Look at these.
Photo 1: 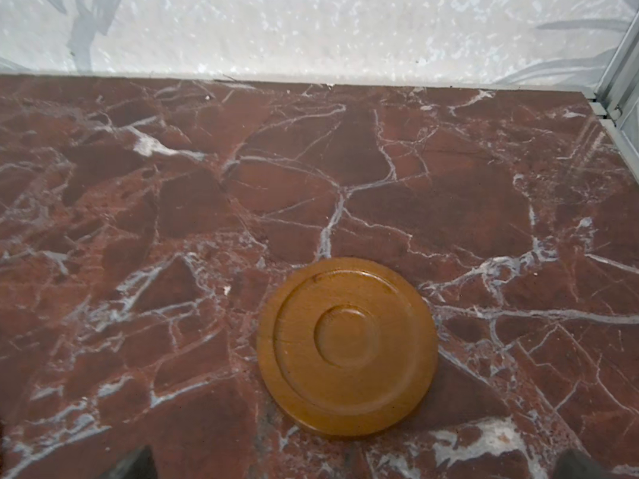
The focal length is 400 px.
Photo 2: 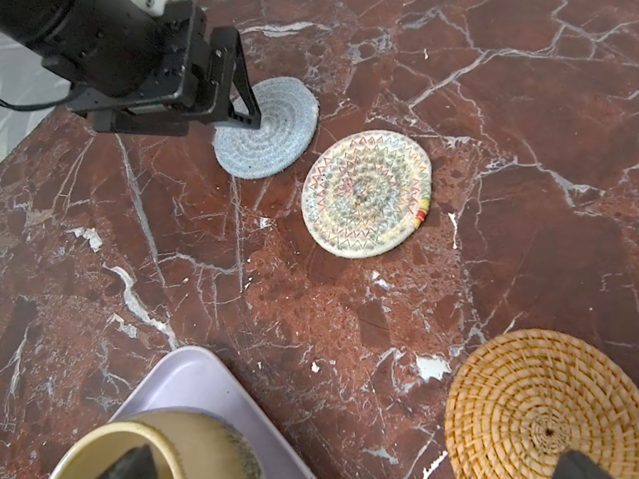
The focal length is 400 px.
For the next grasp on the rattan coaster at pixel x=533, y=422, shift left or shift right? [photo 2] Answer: right
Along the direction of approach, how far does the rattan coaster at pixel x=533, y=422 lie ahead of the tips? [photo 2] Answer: about 0.093 metres
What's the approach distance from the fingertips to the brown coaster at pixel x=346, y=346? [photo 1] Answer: about 0.128 metres
